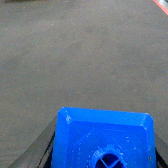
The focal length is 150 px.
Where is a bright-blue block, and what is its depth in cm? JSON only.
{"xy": [106, 132], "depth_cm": 6.6}
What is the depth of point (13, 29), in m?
0.80
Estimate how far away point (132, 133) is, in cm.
6.5
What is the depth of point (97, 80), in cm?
46.1
